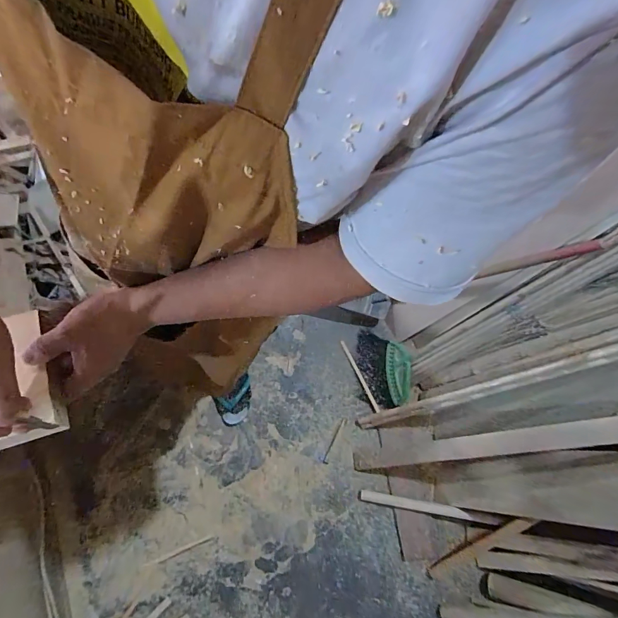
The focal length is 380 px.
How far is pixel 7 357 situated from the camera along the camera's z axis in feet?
0.903

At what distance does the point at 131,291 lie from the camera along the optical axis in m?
0.364

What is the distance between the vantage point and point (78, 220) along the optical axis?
296 mm

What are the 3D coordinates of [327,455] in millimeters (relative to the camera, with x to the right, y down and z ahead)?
(49, 468, 1190)

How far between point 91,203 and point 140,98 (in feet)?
0.475

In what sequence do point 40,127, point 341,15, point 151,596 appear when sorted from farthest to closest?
point 151,596 > point 40,127 > point 341,15

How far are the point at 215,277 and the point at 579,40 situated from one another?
0.992ft

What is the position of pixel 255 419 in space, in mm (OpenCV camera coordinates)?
(-182, 366, 1209)

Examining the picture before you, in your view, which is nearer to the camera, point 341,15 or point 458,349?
point 341,15

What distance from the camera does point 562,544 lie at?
0.974m

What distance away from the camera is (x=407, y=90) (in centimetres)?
15.8

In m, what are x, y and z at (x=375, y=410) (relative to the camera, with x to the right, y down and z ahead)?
(0.213, 0.341, 1.273)

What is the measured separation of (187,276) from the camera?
37.7 centimetres

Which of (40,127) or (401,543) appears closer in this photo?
(40,127)

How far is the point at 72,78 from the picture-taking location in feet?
0.560

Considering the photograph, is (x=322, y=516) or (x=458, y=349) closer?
(x=322, y=516)

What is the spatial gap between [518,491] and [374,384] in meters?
0.487

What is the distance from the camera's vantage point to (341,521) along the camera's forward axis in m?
1.109

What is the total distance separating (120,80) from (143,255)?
196 mm

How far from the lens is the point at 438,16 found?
143mm

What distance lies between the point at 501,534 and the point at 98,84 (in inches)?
50.15

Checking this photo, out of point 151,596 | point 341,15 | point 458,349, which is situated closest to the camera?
point 341,15

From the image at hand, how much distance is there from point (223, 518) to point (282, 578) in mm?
227
